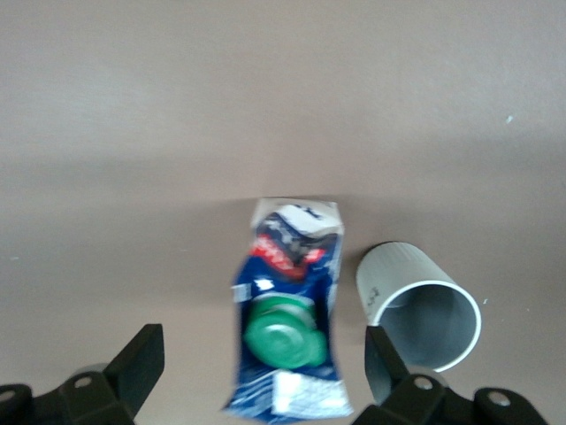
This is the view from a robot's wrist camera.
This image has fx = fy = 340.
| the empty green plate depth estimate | not found |
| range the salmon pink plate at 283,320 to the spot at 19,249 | can't see any salmon pink plate |
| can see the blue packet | yes |
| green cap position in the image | 285,331 |
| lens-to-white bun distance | no white bun in this image |
